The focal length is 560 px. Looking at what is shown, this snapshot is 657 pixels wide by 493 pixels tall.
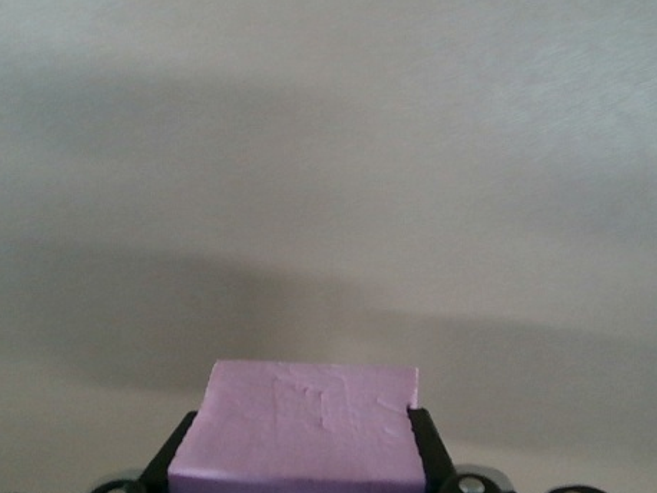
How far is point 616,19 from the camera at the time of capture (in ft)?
0.746

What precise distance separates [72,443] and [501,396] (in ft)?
0.742

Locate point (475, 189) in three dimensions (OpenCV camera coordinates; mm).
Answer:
(67, -26, 250)

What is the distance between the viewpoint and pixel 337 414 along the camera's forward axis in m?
0.145

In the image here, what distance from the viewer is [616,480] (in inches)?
11.25

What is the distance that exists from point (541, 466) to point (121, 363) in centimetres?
22.2

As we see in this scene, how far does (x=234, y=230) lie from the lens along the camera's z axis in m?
0.263

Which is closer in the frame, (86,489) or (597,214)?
(597,214)

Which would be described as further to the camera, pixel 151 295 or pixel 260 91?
pixel 151 295

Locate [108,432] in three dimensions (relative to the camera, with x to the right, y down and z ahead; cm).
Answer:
(-11.6, 9.8, 29.8)

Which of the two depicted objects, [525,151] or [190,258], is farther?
[190,258]

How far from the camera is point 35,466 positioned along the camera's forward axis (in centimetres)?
30.7

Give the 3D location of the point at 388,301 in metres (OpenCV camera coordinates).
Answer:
(0.029, 0.026, 0.268)

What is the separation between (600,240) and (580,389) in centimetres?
7.7

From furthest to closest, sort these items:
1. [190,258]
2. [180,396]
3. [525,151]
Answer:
[180,396]
[190,258]
[525,151]

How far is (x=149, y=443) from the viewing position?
29.8cm

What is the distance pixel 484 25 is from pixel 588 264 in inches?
4.71

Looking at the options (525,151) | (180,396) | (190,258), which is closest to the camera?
(525,151)

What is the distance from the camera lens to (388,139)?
24.7cm

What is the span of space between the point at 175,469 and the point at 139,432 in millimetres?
189

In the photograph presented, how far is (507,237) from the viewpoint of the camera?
255mm

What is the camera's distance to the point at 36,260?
0.274m

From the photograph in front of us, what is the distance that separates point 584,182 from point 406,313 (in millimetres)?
102
